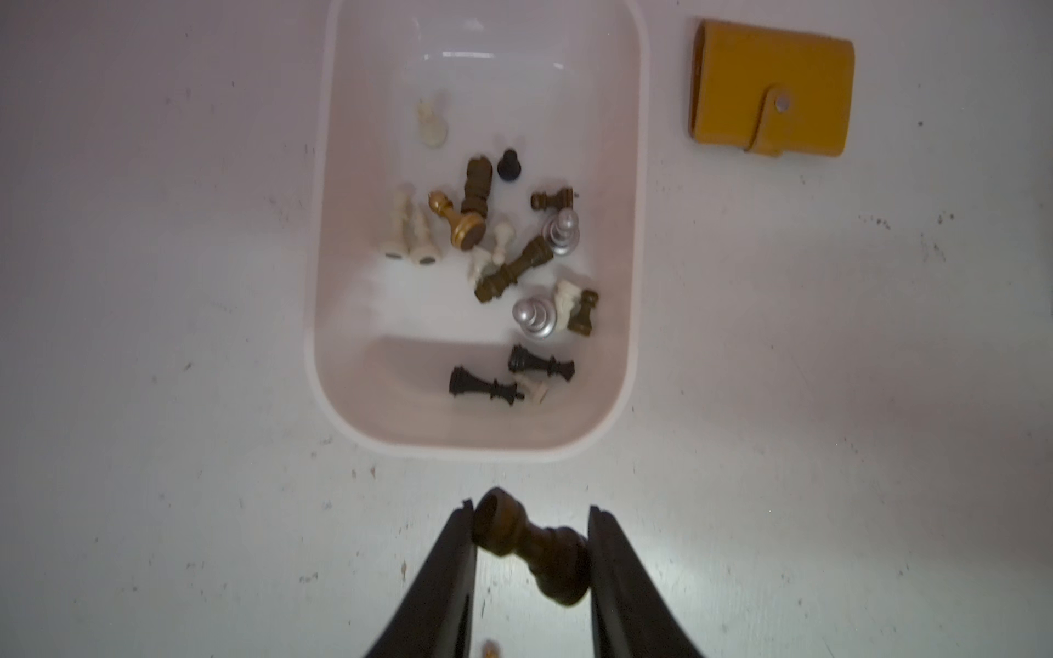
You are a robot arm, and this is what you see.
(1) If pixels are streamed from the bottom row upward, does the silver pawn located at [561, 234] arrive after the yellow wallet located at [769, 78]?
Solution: no
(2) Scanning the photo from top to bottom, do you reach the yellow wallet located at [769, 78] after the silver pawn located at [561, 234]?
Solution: no
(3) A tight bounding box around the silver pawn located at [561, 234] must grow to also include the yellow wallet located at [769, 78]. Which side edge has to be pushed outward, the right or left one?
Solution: right
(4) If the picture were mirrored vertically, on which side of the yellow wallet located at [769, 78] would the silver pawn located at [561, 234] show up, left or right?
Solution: left
